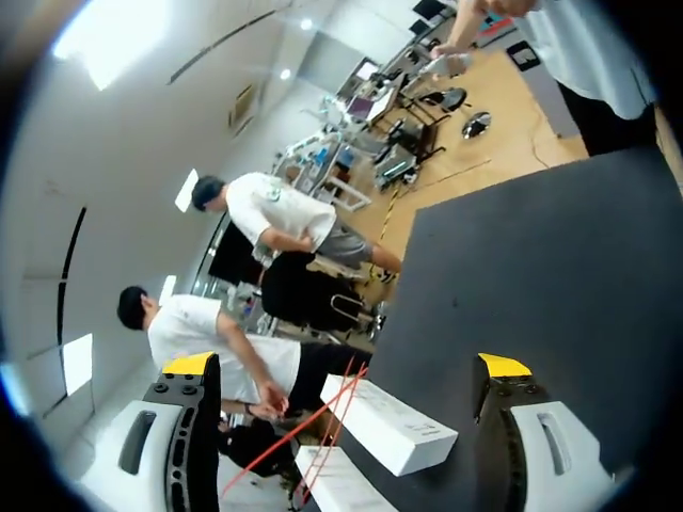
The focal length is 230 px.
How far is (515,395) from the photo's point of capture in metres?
0.061

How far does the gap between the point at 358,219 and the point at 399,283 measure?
2.698m

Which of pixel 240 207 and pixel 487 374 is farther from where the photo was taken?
pixel 240 207

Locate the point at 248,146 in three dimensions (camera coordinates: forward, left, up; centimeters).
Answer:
(405.9, 214.3, 246.5)

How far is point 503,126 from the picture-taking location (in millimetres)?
1267

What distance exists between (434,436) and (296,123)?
18.210ft

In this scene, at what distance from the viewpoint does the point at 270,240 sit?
1.031 metres

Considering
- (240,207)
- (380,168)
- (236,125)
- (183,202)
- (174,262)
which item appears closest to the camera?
(240,207)

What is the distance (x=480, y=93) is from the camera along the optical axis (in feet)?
5.278

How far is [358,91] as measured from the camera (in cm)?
431.6

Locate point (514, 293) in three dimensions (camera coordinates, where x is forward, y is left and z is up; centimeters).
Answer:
(27.9, -26.2, -5.2)

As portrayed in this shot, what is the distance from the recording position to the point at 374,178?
3.081 meters

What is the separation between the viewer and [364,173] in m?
3.742

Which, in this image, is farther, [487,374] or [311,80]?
[311,80]

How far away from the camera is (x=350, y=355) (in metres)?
1.026

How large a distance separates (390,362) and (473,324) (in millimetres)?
211

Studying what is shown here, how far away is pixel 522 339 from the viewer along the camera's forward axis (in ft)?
0.778

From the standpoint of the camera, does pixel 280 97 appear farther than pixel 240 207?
Yes

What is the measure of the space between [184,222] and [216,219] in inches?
67.47

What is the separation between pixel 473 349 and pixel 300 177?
445.1 centimetres

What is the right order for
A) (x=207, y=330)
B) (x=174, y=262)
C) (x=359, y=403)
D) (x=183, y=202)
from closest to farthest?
(x=359, y=403) < (x=207, y=330) < (x=183, y=202) < (x=174, y=262)

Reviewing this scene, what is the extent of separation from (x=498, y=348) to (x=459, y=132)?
226.4 cm

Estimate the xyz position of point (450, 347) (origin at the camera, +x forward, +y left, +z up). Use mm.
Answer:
(346, -182, -152)
